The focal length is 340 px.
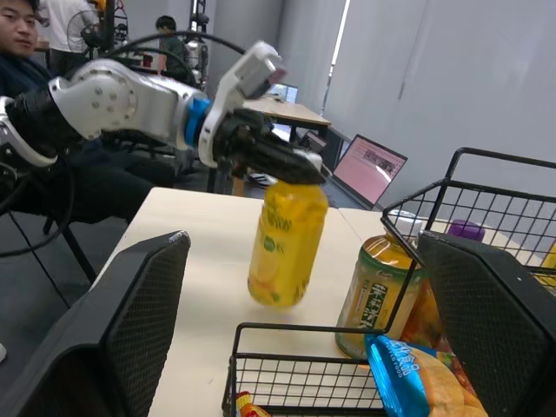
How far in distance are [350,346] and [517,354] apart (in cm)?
30.1

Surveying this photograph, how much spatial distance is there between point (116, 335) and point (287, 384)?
10.30 inches

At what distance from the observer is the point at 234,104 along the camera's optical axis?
31.5cm

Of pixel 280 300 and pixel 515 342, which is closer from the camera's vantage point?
pixel 515 342

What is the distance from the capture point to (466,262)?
0.079 meters

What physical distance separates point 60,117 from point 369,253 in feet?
1.026

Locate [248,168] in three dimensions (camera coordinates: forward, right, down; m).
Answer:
(0.336, -0.033, -0.041)

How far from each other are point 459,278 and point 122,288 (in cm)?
7.6

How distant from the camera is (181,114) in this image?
328 millimetres

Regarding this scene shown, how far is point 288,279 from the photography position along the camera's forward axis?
35.5 centimetres

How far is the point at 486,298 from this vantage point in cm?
7.2

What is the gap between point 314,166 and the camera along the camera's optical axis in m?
0.324

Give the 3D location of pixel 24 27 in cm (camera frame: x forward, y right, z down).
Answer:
(95.4, -72.9, -52.1)

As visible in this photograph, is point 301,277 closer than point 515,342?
No

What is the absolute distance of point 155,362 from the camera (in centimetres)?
7.4

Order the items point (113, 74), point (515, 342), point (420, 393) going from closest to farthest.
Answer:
1. point (515, 342)
2. point (420, 393)
3. point (113, 74)

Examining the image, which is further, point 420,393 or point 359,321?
point 359,321

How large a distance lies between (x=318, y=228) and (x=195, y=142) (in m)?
0.148

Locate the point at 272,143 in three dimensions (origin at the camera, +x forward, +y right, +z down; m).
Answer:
(0.322, -0.008, -0.063)

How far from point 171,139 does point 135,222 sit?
9.85 inches

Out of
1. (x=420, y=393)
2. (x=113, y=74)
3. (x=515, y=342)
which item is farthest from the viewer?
(x=113, y=74)

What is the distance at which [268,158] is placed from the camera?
0.319 meters

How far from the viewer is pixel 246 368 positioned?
0.305 m
